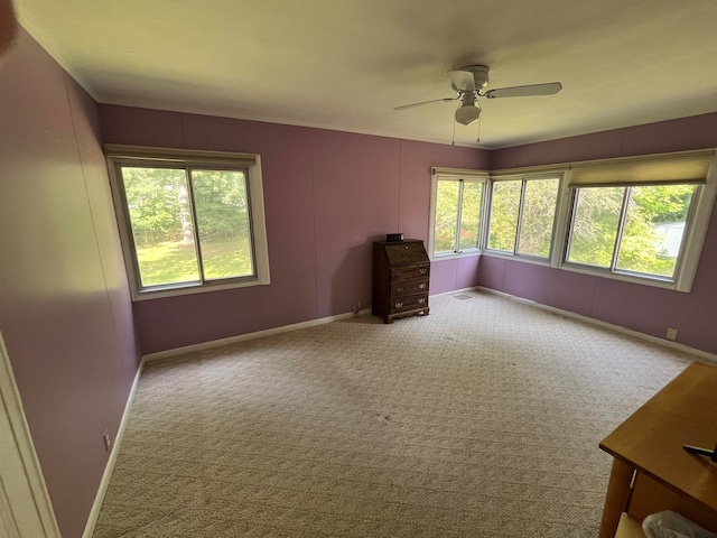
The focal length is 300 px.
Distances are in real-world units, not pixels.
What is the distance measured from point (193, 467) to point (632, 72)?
3893 millimetres

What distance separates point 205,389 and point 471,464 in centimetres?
217

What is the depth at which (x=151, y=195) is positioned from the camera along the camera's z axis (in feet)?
9.32

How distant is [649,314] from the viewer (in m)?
3.37

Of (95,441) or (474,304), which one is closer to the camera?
(95,441)

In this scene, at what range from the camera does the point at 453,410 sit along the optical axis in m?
2.31

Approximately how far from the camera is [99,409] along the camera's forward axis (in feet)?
5.65

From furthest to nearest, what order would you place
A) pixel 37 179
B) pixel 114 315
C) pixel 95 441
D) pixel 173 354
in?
pixel 173 354
pixel 114 315
pixel 95 441
pixel 37 179

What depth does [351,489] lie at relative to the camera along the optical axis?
1.68 metres

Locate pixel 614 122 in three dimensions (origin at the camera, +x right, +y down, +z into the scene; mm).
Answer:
(2920, -1668, 3369)

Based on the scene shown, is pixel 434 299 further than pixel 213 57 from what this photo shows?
Yes

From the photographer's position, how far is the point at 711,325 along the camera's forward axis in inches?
116

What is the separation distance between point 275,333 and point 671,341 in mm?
4484

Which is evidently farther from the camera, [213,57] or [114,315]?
[114,315]

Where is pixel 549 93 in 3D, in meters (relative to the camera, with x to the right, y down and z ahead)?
(1.22, -1.12, 1.89)

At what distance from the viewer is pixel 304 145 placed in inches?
134

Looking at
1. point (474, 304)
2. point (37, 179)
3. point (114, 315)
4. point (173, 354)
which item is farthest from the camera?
point (474, 304)

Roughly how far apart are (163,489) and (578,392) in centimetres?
309

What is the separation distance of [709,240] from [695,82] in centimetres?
162

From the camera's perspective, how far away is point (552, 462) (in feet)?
6.04

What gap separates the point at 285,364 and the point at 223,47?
2.57 m

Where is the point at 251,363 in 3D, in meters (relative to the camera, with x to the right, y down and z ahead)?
(-1.08, 0.95, 2.97)

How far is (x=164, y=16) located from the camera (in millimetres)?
1435
